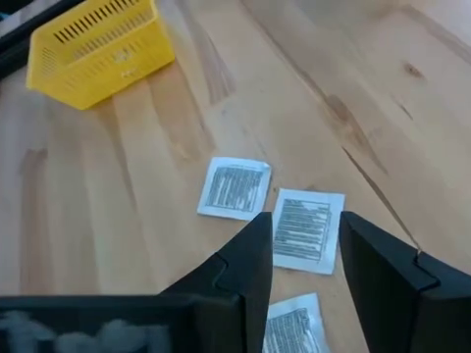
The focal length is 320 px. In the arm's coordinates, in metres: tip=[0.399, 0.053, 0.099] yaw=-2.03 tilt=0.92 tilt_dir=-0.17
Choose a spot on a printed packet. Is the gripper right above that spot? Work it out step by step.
Printed packet: pixel (307, 232)
Spot straight below the gripper: (360, 284)
Gap right in the picture ≈ -0.032 m
Gap up in the picture ≈ 0.037 m
Picture right, in the arm's axes = (cos(yaw), sin(yaw)) = (cos(-2.03), sin(-2.03)) = (-0.443, -0.896)
Picture up, in the arm's axes = (-sin(yaw), cos(yaw)) = (0.896, -0.443)
Move = gap right · picture right + gap up · picture up = -0.032 · (-0.443, -0.896) + 0.037 · (0.896, -0.443) = (0.047, 0.012) m
Goal = tip + move = (0.399, 0.053) + (0.047, 0.012) = (0.446, 0.065) m
Distance to move = √(0.047² + 0.012²) = 0.049 m
Lined up (within 0.02 m)? 0.049 ≥ 0.02, so no
